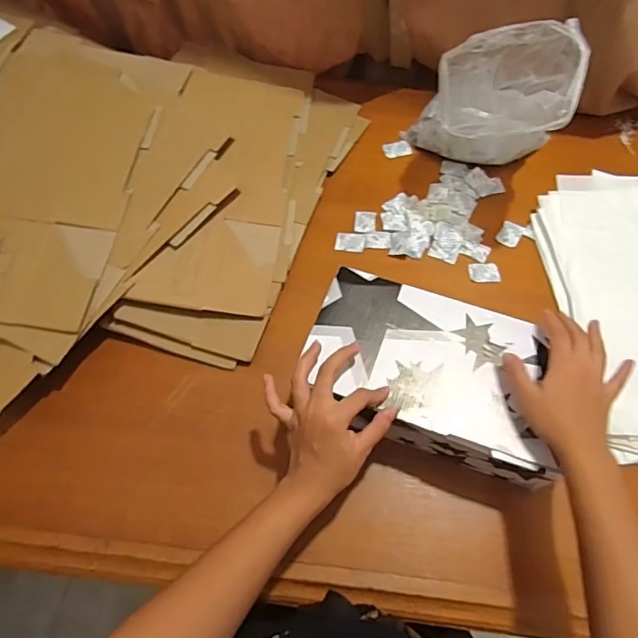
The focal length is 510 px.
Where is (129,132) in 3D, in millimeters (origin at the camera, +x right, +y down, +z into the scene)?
(-263, -263, 706)

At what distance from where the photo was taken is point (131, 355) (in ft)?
2.155

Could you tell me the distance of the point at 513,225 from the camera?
2.337ft

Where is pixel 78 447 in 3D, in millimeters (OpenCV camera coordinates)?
(-282, 149, 627)

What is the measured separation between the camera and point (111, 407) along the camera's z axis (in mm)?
640

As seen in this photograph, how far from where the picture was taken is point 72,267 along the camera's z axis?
63.2 centimetres

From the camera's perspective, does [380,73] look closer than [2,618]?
Yes

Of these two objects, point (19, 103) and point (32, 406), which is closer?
point (32, 406)

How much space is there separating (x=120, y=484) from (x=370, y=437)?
12.26 inches

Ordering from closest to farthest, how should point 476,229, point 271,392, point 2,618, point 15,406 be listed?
point 271,392 < point 15,406 < point 476,229 < point 2,618

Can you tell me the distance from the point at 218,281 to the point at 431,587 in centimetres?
42.8

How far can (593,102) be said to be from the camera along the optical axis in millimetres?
742

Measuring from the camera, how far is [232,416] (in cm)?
62.0

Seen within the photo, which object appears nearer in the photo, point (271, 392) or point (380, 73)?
point (271, 392)

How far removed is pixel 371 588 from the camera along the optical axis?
54.0 centimetres

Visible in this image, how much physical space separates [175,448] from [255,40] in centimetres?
64.0

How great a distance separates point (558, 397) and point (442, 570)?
227 millimetres

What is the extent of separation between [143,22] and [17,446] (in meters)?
0.714

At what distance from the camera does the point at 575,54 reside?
50.1cm

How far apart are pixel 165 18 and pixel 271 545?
0.868 meters

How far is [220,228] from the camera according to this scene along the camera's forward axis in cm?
68.2

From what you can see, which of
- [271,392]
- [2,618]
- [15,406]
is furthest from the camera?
[2,618]

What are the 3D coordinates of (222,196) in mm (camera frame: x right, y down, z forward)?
(-130, -170, 688)
